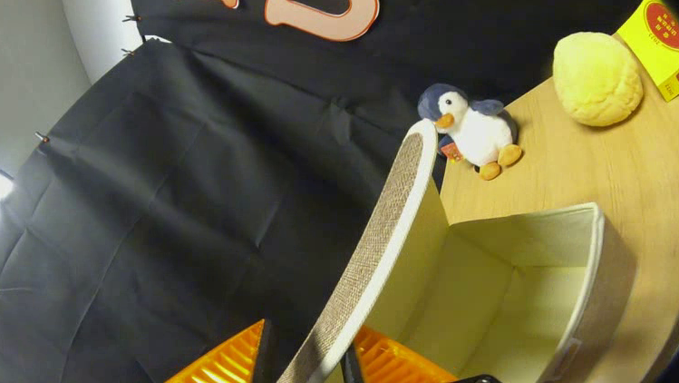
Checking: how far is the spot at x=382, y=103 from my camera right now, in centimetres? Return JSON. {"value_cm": 94}
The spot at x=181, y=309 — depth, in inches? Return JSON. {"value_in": 27}
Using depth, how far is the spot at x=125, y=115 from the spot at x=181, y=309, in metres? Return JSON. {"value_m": 0.78}
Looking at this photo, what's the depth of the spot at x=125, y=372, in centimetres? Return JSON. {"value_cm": 53}
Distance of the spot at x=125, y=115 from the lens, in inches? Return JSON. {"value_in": 32}
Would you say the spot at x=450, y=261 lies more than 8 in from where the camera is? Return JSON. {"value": true}
